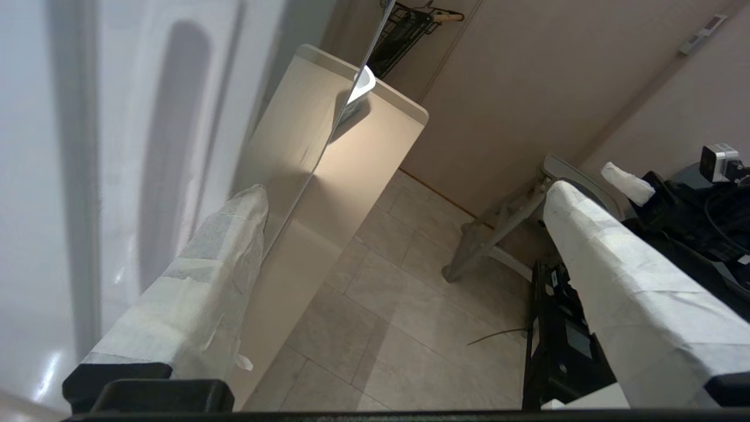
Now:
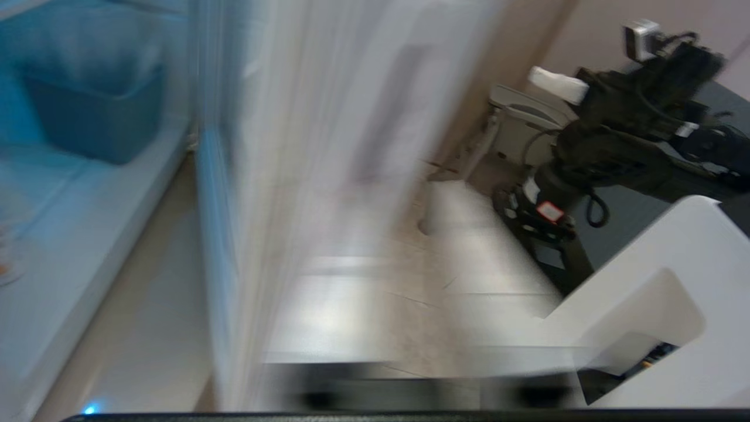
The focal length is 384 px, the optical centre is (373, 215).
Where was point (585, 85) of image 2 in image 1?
[651, 190]
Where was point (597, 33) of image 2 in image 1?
[664, 131]
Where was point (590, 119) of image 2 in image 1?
[651, 223]
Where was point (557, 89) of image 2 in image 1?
[624, 187]
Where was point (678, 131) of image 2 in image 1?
[738, 256]
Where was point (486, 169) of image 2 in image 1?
[523, 233]
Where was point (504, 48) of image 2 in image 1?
[568, 123]
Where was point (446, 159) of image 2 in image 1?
[484, 212]
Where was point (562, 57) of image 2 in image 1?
[624, 145]
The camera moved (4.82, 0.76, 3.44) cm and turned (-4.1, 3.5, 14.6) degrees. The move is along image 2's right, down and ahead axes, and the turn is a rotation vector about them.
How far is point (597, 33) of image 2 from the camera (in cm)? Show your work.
Same point in image 1: (664, 131)
Lens distortion: small
Without the rotation = (664, 131) rotated by (4.1, -3.5, -14.6) degrees = (602, 39)
Shift in y = 39 - 33 = 6 px, too small to triangulate
Depth ≈ 158.0 cm
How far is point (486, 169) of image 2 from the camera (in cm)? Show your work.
Same point in image 1: (523, 233)
Lens distortion: small
Without the rotation = (523, 233) rotated by (4.1, -3.5, -14.6) degrees = (493, 171)
Shift in x = 493 - 486 = 7 px, too small to triangulate
Depth ≈ 183.9 cm
